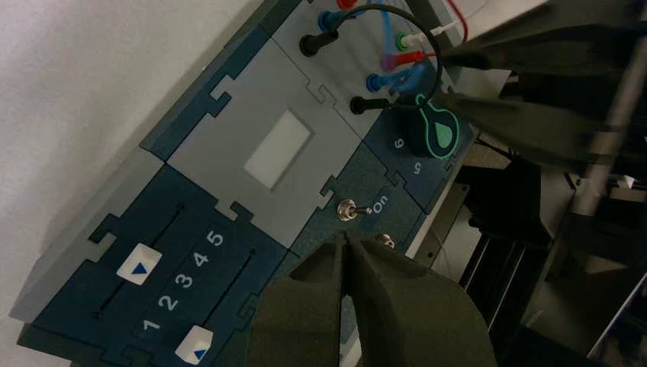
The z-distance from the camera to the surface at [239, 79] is 196 mm.
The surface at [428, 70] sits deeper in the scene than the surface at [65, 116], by 103 mm.
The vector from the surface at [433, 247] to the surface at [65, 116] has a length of 557 mm.
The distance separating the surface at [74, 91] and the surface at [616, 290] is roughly 677 mm.
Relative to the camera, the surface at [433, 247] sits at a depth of 593 mm.
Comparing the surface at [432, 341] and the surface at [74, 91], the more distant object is the surface at [74, 91].
